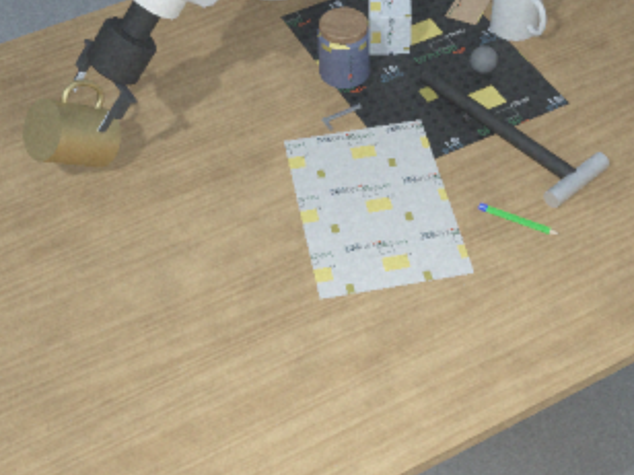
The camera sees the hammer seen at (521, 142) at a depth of 1.52 metres.
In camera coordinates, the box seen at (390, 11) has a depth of 1.63 metres.
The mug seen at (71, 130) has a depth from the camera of 1.42 metres.
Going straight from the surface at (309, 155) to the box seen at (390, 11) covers 0.28 metres.
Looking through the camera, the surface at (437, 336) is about 1.34 metres away.
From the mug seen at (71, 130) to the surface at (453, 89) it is 0.57 metres.
